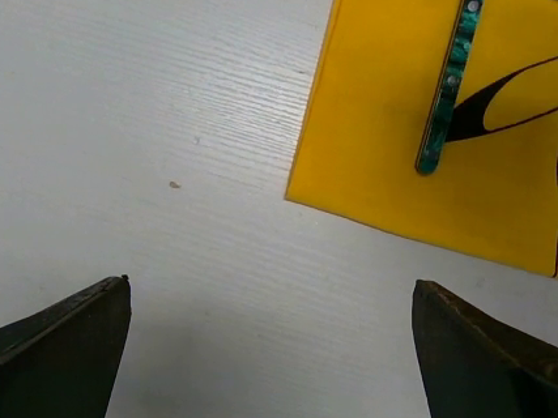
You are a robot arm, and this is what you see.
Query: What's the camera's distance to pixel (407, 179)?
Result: 31.5 cm
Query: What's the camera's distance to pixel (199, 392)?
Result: 30.7 cm
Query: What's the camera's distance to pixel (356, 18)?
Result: 31.1 cm
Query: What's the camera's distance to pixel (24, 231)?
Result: 29.8 cm
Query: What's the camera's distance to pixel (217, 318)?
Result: 30.8 cm
